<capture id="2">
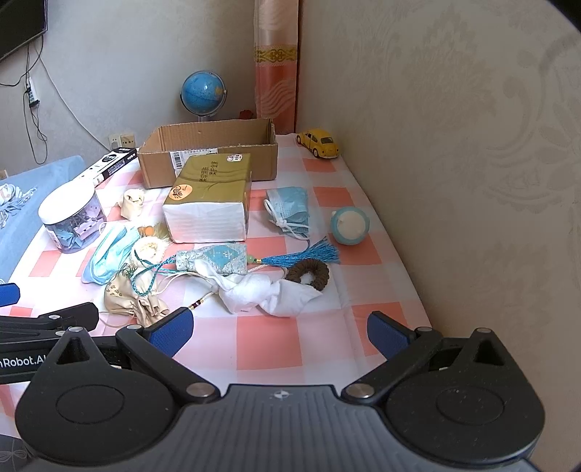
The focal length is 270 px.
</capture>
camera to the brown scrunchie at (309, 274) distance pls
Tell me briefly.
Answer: Roughly 29.0 cm.
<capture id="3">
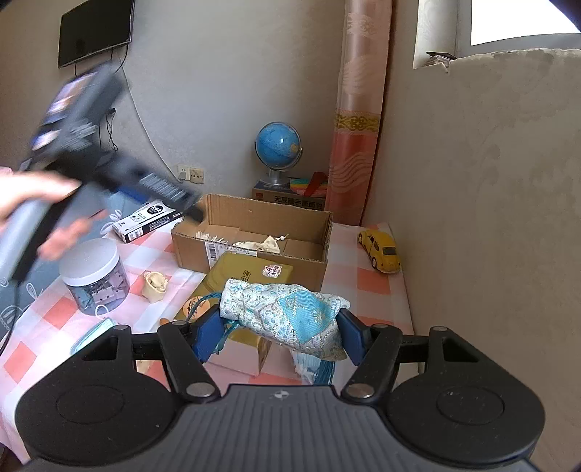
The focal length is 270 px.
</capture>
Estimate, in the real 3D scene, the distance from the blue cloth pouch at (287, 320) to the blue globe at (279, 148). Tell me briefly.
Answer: Looks like 106.3 cm.
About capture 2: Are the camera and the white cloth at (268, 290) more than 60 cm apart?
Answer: No
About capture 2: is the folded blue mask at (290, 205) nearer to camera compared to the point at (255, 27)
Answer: Yes
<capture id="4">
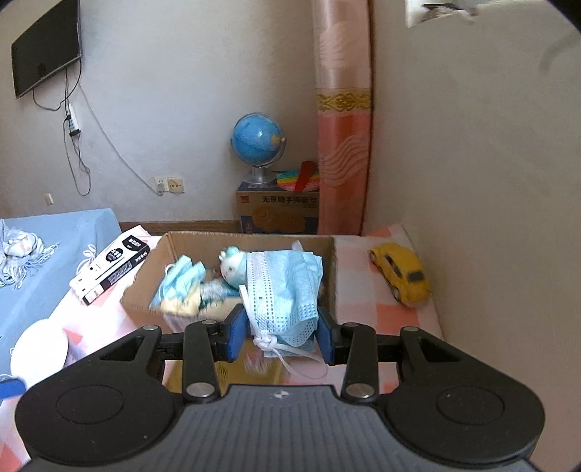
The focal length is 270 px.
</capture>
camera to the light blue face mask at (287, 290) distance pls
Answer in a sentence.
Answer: It's about 13.9 cm away.
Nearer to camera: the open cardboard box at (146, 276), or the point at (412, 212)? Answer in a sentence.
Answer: Pretty sure it's the open cardboard box at (146, 276).
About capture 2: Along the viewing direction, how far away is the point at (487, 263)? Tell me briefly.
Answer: Roughly 17.9 cm from the viewpoint.
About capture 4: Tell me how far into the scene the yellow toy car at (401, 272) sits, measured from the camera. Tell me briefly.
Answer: Looks like 31.7 cm.
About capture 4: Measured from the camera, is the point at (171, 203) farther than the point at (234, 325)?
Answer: Yes
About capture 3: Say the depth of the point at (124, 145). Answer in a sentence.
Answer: I'd say 139.9 cm.
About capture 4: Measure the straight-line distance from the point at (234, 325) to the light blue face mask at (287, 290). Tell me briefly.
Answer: roughly 4.0 cm
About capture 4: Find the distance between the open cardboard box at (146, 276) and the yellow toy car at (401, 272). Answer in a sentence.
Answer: It's about 31.7 cm.
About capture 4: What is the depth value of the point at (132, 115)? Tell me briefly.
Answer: Looks like 107.9 cm.
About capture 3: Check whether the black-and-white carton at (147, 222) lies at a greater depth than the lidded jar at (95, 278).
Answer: Yes
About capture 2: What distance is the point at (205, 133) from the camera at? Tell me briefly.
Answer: Close to 48.4 cm.
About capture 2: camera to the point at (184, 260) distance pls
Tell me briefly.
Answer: Depth: 27.0 cm.
